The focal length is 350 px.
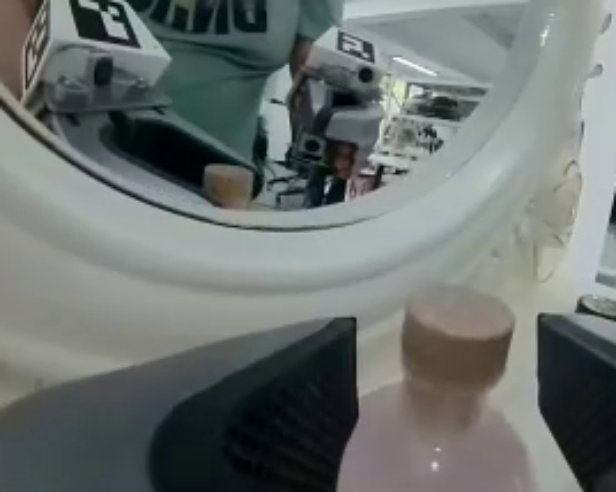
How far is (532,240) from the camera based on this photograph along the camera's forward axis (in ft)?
0.868

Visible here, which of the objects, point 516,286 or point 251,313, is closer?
point 251,313

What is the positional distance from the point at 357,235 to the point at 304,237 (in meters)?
0.027

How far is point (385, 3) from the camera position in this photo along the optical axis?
3.376 metres

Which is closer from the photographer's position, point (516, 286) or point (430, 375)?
point (430, 375)

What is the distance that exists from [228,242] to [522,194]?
0.685 feet

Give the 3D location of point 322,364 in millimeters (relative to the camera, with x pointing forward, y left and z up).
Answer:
(91, -3, -29)

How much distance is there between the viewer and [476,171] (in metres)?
0.208

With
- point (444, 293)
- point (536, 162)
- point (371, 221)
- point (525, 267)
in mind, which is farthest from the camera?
point (525, 267)

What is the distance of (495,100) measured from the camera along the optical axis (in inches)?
9.37

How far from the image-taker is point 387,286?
0.573 feet

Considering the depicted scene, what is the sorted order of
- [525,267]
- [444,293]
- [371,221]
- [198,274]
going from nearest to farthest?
1. [444,293]
2. [198,274]
3. [371,221]
4. [525,267]

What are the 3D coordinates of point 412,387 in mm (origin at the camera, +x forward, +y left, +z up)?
(102, -28, -43)

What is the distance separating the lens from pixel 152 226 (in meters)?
0.125

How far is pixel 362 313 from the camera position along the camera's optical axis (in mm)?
171

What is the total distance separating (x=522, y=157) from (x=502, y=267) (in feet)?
0.297

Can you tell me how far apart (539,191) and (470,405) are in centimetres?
22.4

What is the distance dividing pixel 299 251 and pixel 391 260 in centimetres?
4.8

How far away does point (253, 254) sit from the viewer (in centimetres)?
14.3

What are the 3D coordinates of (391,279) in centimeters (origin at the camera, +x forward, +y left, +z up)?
(17.5, -4.0, -1.7)

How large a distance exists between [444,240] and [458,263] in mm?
21

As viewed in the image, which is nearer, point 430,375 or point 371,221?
point 430,375

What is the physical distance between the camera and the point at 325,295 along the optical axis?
160 mm
